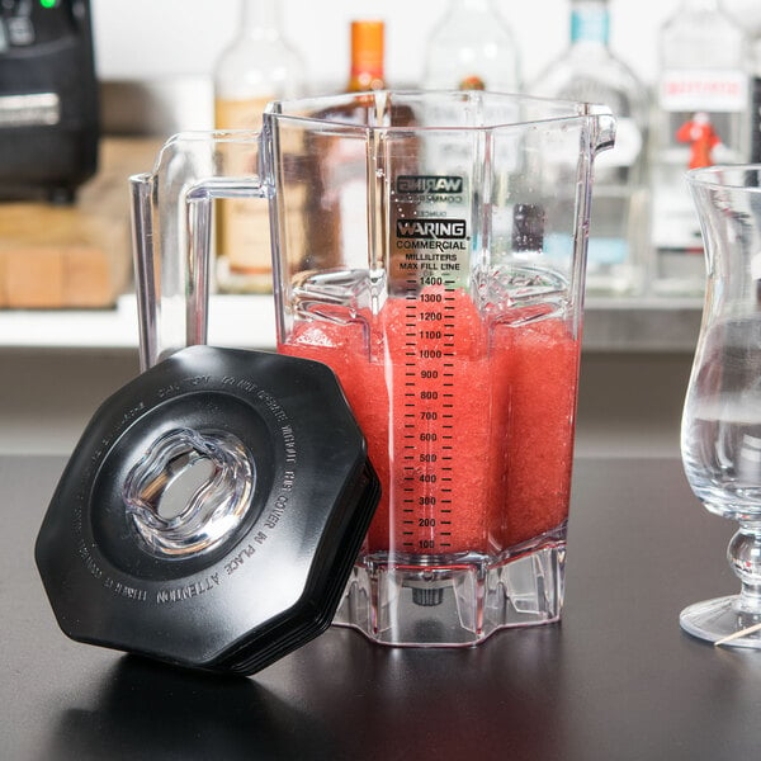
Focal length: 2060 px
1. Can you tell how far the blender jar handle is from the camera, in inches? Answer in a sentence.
It's about 36.9 inches away.
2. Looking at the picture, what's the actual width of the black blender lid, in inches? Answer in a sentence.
My estimate is 5.9 inches.
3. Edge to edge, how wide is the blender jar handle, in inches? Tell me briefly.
Looks like 1.5 inches.
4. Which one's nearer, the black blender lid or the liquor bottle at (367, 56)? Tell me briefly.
The black blender lid.
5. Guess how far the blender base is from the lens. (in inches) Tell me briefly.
Looks like 34.8 inches.
